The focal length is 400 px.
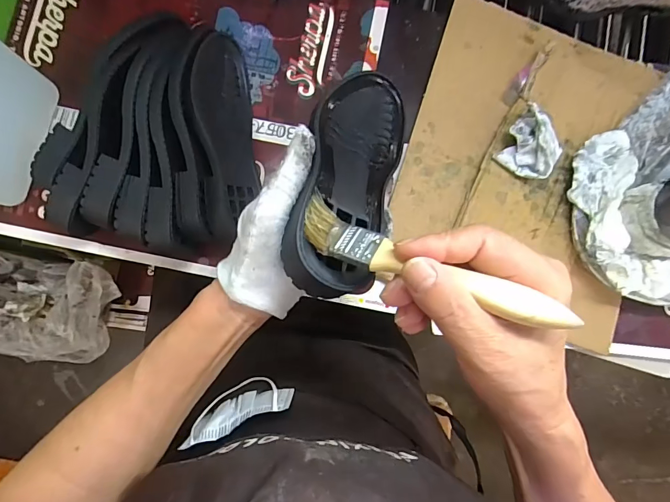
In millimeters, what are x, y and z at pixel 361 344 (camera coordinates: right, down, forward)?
(30, 107, 456)

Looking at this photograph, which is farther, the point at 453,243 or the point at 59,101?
the point at 59,101

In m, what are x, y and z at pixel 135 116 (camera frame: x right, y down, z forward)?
(-0.167, -0.113, 0.332)

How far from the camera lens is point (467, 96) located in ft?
1.352

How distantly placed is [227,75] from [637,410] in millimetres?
1458

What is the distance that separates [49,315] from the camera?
90.6 centimetres

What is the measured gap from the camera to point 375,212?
0.259m

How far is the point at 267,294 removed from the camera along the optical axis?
10.03 inches

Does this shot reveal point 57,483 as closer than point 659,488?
Yes

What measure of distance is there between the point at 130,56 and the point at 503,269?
1.104 feet

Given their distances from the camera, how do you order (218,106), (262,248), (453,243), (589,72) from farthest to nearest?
(589,72)
(218,106)
(262,248)
(453,243)

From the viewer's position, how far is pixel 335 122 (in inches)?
11.39

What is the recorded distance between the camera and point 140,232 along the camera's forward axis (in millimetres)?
343

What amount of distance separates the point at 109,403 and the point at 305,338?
22.6 centimetres

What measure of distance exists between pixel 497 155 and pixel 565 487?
0.285 metres

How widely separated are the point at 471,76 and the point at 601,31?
0.990ft

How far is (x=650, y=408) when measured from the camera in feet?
3.961

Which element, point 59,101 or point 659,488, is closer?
point 59,101

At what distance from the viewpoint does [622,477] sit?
120.1cm

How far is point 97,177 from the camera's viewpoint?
0.333 meters

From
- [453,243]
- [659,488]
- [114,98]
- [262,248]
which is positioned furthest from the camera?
[659,488]

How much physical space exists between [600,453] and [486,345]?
1.367 m

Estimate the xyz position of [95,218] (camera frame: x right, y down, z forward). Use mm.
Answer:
(-205, -27, 338)
